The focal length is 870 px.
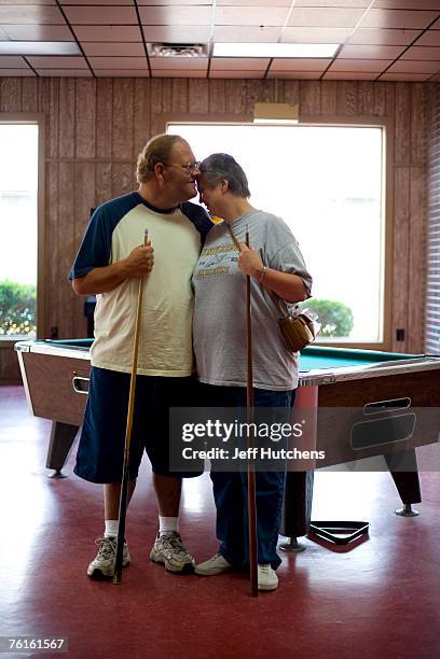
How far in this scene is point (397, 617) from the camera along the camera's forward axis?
2629 millimetres

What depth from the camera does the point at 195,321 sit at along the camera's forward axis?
289cm

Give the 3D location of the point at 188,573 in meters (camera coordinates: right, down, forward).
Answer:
(-0.11, 0.84, 2.99)

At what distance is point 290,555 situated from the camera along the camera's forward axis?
3.23 metres

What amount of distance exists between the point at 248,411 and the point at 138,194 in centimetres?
85

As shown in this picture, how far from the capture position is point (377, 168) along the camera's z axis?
27.7ft

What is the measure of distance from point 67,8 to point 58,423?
3.17m

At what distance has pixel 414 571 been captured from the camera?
306 centimetres

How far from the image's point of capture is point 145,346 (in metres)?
2.89

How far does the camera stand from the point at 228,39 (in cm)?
685

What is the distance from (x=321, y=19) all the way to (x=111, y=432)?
14.4 ft

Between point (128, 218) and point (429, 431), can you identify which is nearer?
point (128, 218)

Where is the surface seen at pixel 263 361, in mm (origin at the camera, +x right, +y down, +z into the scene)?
(140, 102, 2799)

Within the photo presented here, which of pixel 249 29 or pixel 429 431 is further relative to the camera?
pixel 249 29

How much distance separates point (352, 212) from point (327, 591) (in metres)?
6.12

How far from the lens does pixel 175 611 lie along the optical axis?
2643 mm

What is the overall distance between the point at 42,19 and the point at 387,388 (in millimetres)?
4288

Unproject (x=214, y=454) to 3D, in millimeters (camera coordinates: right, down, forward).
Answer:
(-20, 434, 3004)

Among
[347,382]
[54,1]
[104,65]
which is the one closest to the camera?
[347,382]

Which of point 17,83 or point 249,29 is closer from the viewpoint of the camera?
point 249,29

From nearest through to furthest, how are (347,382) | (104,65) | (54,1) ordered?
1. (347,382)
2. (54,1)
3. (104,65)

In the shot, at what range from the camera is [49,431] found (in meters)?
5.76

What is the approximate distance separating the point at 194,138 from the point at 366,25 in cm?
243
